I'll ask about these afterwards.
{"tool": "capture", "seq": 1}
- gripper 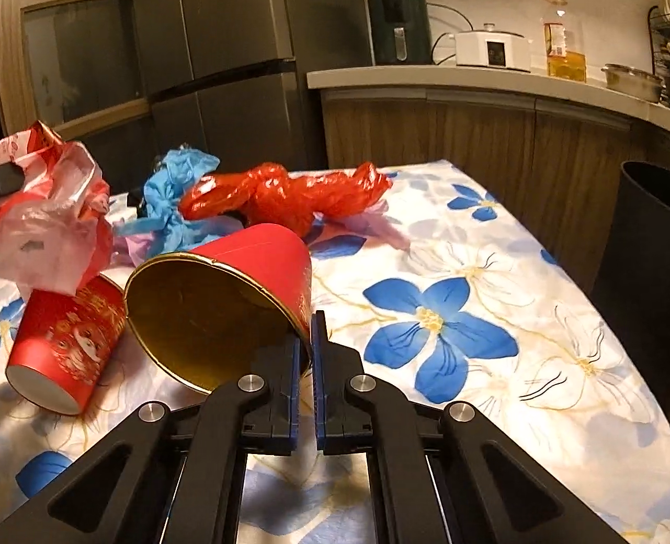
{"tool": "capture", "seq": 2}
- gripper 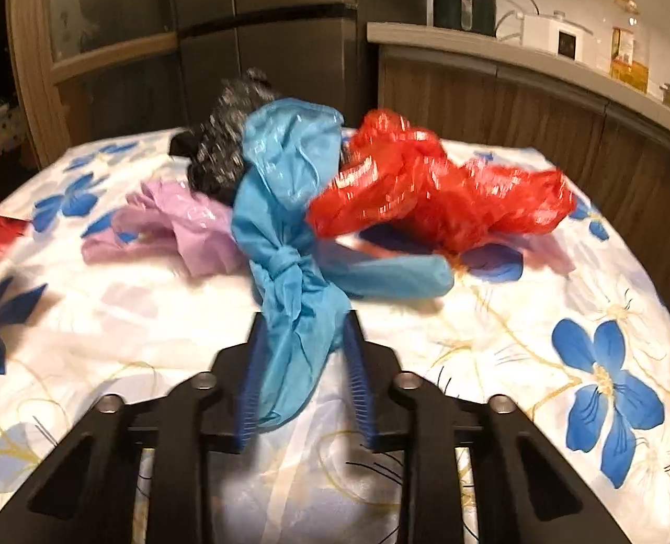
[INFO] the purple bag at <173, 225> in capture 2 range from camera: 140 millimeters
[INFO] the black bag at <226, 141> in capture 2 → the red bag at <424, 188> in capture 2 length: 106 millimeters
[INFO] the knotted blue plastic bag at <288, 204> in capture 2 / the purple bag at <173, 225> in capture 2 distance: 61 millimeters
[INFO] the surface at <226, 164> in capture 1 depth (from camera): 959 millimeters
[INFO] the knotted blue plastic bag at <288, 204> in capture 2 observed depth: 130 millimeters
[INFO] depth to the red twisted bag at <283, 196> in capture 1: 228 millimeters
